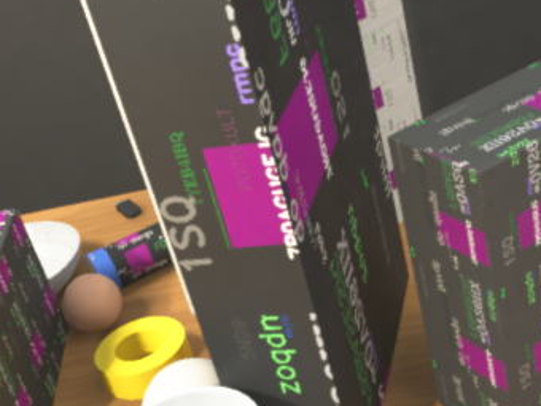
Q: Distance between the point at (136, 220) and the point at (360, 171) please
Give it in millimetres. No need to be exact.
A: about 321 millimeters
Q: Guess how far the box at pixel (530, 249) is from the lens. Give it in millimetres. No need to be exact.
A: about 395 millimeters
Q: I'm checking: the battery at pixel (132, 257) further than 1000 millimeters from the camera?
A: no
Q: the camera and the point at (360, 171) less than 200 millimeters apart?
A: no
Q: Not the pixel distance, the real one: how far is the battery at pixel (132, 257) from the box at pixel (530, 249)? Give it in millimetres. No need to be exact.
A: about 342 millimeters
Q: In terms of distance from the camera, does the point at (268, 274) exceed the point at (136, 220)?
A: no
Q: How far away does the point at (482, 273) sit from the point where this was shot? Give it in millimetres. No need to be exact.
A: about 394 millimeters
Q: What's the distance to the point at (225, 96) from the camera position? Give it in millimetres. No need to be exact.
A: about 349 millimeters
